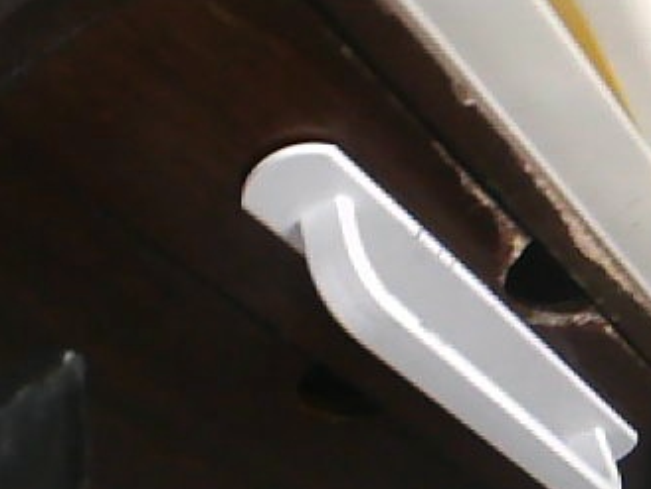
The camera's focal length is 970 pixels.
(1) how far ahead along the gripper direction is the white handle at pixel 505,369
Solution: About 16.2 cm.
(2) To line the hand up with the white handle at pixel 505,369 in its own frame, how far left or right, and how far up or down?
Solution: 4.3 cm right / 9.9 cm down.
